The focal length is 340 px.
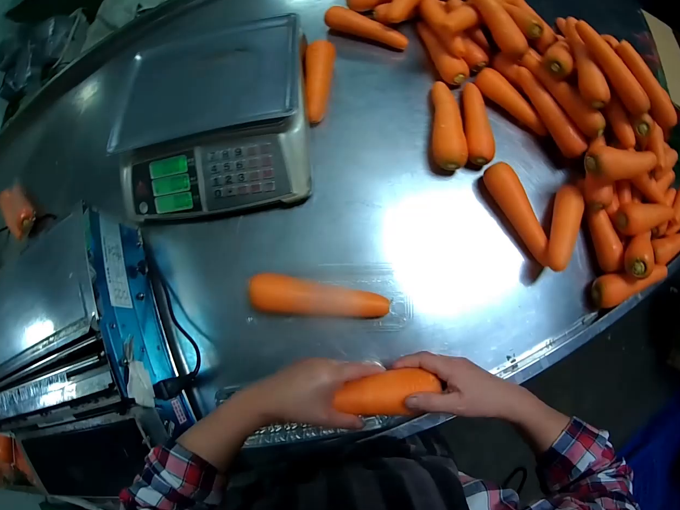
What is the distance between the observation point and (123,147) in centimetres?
43.5

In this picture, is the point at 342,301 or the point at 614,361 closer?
the point at 342,301

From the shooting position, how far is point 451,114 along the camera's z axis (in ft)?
1.616

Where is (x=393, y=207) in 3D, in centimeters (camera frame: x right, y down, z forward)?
(8.2, -7.4, 50.7)

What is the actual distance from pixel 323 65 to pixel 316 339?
45.6cm

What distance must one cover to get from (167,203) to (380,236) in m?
0.351

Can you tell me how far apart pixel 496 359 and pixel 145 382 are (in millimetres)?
507

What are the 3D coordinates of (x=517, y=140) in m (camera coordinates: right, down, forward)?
(0.336, -0.221, 0.547)

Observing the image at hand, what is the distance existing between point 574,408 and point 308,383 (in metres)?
1.275

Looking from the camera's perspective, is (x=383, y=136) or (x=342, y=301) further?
(x=383, y=136)

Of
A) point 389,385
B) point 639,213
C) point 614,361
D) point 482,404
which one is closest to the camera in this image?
point 482,404

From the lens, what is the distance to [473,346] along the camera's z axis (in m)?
0.460

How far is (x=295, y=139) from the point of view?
0.470 meters

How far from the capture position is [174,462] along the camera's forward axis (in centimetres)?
24.6

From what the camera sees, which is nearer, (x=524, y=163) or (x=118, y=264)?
(x=118, y=264)

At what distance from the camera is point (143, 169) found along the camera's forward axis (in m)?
0.475

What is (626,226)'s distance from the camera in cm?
40.9

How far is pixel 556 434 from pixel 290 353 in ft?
1.259

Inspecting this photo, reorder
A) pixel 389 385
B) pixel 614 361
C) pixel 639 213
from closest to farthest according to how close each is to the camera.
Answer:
pixel 389 385
pixel 639 213
pixel 614 361

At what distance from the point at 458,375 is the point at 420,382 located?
41mm

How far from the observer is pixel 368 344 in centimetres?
47.6

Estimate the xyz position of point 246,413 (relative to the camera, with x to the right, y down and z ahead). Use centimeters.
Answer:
(-9.2, 15.2, 28.8)

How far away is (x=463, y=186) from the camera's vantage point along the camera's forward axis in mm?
512
